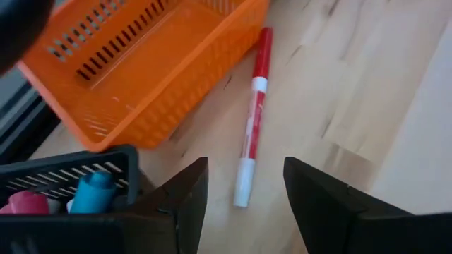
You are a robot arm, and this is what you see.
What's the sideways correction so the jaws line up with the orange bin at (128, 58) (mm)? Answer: 98 millimetres left
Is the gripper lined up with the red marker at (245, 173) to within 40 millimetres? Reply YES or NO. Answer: YES
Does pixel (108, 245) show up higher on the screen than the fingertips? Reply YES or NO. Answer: NO
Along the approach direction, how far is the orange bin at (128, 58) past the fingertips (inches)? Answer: 4.4 inches
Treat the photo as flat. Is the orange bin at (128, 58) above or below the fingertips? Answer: above
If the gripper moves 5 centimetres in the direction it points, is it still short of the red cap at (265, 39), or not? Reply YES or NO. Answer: YES
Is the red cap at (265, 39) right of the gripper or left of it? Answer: right
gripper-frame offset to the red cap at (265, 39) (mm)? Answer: 19 millimetres right, 60 millimetres up and 93 millimetres forward
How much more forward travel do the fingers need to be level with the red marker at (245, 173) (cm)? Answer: 2.9 centimetres
